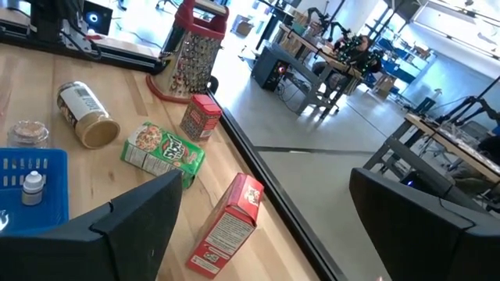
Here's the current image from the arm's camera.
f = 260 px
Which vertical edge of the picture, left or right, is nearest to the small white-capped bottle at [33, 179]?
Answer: Left
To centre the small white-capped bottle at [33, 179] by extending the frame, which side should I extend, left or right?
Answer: Left
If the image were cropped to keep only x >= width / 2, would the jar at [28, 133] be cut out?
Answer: Yes
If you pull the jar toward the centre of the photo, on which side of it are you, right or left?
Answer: Right
